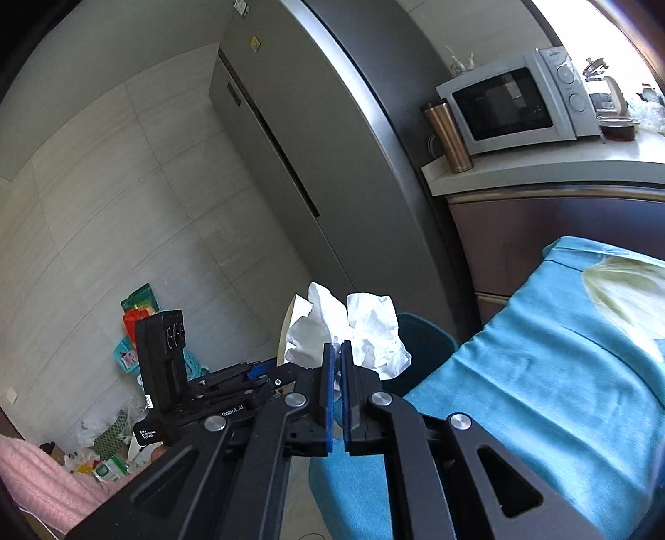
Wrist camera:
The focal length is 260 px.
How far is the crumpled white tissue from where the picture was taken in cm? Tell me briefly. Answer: Maybe 12.7 cm.
